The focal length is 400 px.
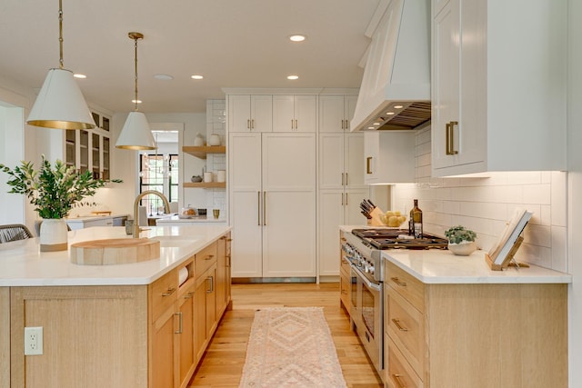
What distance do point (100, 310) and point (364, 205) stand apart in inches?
114

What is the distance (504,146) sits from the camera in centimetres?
165

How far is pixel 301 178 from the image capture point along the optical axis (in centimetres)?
530

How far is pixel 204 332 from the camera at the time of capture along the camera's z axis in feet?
9.26

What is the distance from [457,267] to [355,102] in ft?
12.5

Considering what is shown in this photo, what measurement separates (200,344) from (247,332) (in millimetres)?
845

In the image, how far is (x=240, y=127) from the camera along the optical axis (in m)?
5.24

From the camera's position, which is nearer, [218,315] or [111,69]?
[218,315]

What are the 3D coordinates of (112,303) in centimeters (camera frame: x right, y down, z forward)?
(-73, 45, 165)

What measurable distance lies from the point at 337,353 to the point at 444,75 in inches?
81.0

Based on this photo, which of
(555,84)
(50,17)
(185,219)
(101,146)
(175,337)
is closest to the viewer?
(555,84)

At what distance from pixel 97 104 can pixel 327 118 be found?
3476mm

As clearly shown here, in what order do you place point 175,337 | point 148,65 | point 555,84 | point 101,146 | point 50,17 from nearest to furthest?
point 555,84 → point 175,337 → point 50,17 → point 148,65 → point 101,146

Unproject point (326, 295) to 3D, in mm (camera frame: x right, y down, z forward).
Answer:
(405, 1179, 4684)

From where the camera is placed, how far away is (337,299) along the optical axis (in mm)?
4512

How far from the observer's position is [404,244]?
2.44m

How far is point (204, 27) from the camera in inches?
130

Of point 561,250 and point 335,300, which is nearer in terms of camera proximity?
point 561,250

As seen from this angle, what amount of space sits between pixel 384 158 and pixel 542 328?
2.14 metres

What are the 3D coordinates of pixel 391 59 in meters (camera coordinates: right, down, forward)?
(0.60, -0.81, 2.43)

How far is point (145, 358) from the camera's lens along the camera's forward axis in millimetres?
1640

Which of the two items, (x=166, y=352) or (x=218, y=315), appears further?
(x=218, y=315)

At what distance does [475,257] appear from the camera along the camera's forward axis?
6.91ft
